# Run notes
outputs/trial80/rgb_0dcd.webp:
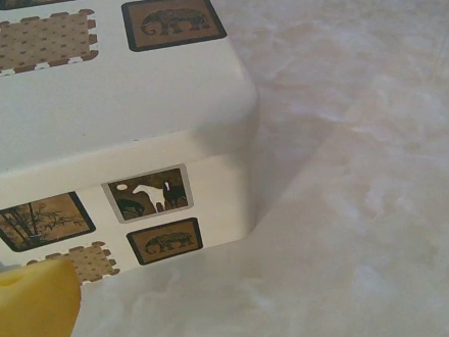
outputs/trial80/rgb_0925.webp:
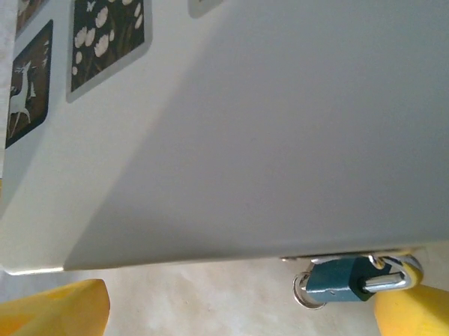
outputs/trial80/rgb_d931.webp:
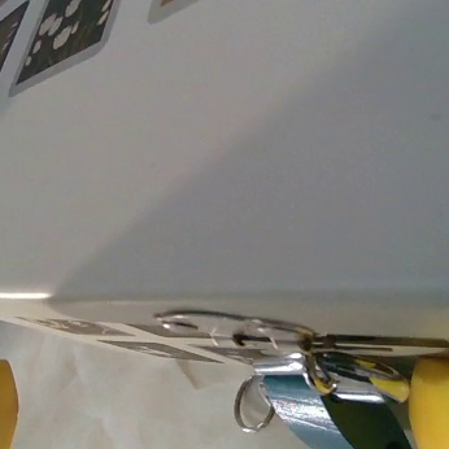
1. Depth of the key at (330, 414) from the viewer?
0.089 meters.
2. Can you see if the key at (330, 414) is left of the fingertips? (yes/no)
No.
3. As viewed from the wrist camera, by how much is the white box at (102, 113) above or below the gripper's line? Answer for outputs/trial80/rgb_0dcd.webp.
Up: 0.020 meters.
